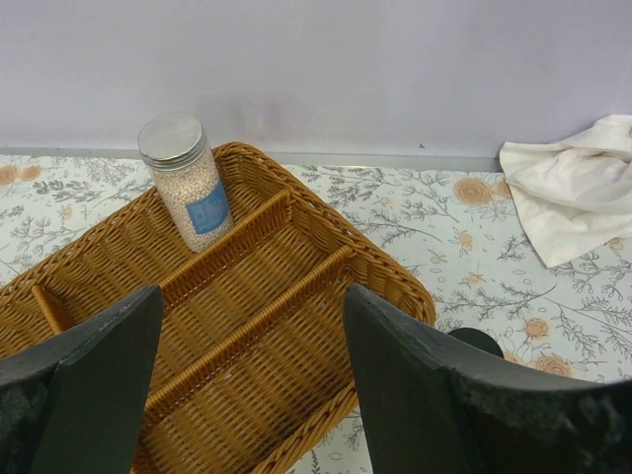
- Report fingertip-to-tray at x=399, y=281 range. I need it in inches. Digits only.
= 10
